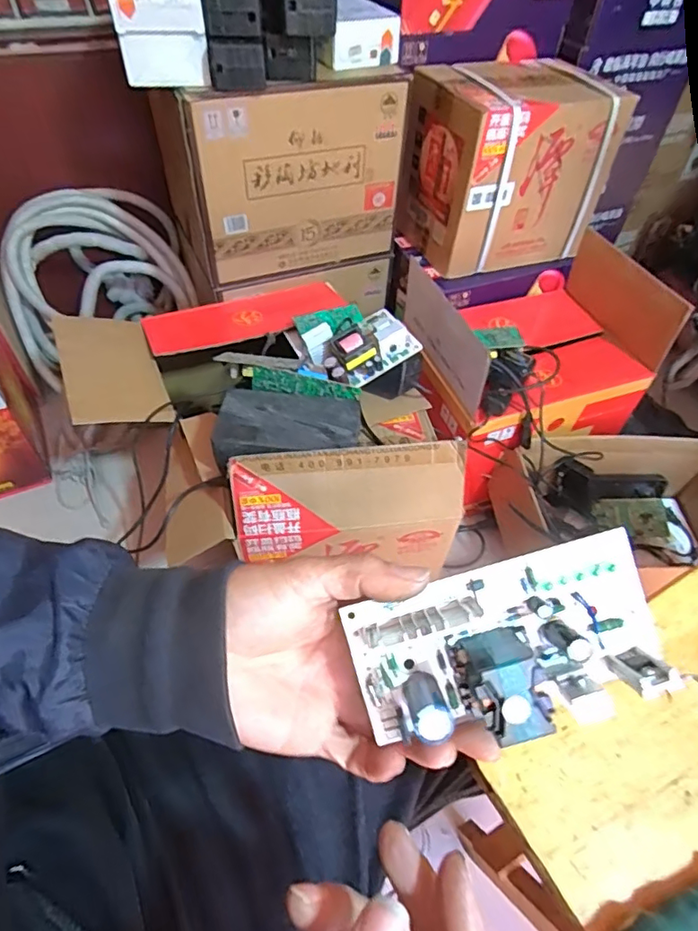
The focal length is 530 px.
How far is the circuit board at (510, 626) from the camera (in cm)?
24.5
